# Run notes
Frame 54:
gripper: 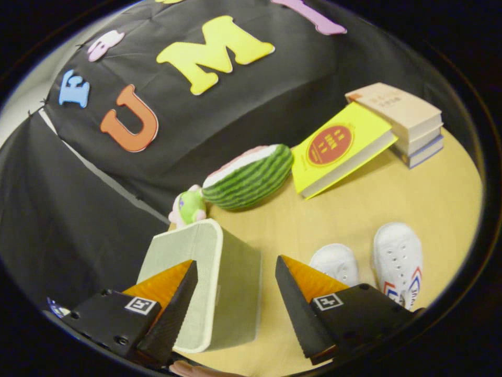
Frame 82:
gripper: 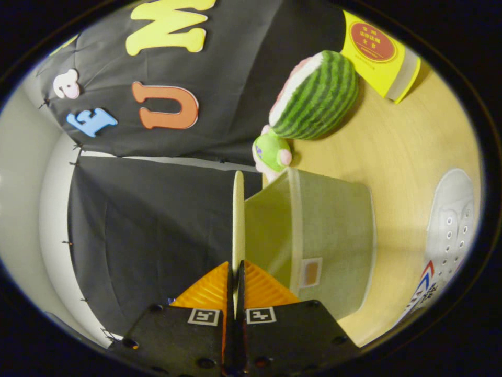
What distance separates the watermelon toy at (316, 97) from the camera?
around 0.246 metres
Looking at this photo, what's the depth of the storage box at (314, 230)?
around 0.162 metres
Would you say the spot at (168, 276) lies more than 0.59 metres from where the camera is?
yes
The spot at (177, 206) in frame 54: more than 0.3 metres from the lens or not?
yes
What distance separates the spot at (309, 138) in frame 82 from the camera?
around 0.382 metres
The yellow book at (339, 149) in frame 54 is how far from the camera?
around 0.339 metres
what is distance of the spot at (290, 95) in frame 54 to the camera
around 0.491 metres
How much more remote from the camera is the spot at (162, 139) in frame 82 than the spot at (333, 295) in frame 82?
around 0.599 metres
